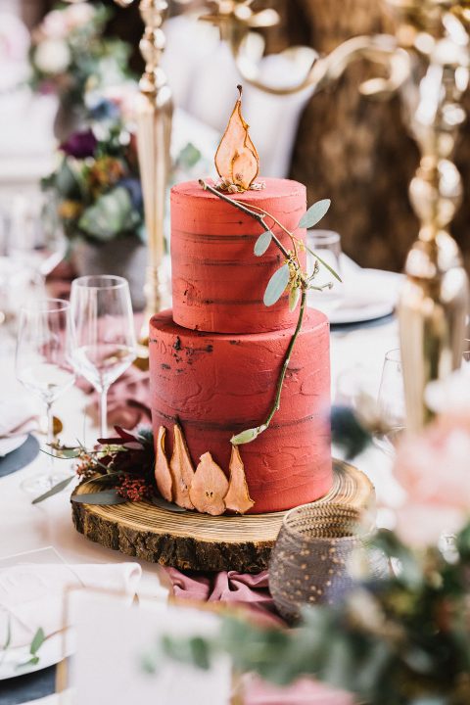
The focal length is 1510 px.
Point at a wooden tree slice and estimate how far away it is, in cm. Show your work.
Pixel: (201, 528)
Endpoints: (86, 537), (371, 501)
Apparent size = sqrt((371 - 86)**2 + (537 - 501)**2) = 287 px
Physical size ~ 24.6 cm
Distance = focal length * physical size / apparent size = 1510 * 24.6 / 287 = 129.4 cm
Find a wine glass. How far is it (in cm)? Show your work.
Pixel: (45, 367)
Endpoints: (45, 299), (45, 491)
Apparent size = 491 - 299 = 192 px
Physical size ~ 18.6 cm
Distance = focal length * physical size / apparent size = 1510 * 18.6 / 192 = 146.3 cm
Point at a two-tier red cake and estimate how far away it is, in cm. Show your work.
Pixel: (241, 350)
Endpoints: (194, 182), (270, 511)
Apparent size = sqrt((270 - 194)**2 + (511 - 182)**2) = 338 px
Physical size ~ 29.4 cm
Distance = focal length * physical size / apparent size = 1510 * 29.4 / 338 = 131.3 cm
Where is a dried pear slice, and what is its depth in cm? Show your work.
Pixel: (237, 151)
Endpoints: (237, 86), (242, 190)
Apparent size = sqrt((242 - 237)**2 + (190 - 86)**2) = 104 px
Physical size ~ 9.0 cm
Distance = focal length * physical size / apparent size = 1510 * 9.0 / 104 = 130.7 cm
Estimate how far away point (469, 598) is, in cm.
89.8
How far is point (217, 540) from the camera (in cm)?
126.9
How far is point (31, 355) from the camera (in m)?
1.455
